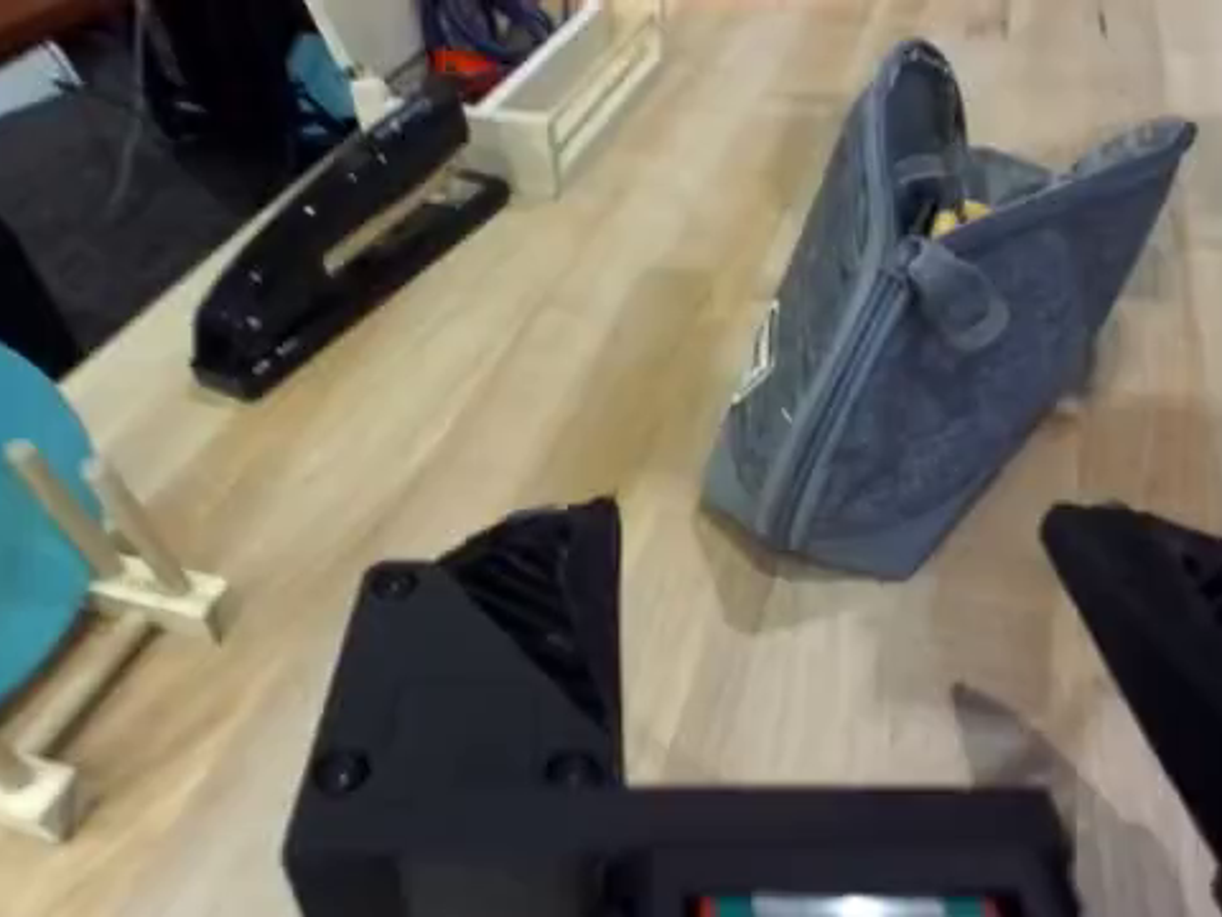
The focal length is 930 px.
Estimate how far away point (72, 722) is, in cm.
27.4
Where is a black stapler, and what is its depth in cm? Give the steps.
Position in the image: (388, 207)
Opposite edges: (295, 196), (378, 303)
Apparent span = √((378 − 295)² + (303 − 196)²) = 135 px
True span ≈ 5.7 cm
Distance from the camera = focal length × true span / apparent span = 930 × 5.7 / 135 = 39.3 cm
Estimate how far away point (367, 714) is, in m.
0.13
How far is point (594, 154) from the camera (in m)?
0.52
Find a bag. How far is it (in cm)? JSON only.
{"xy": [925, 332], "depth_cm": 26.8}
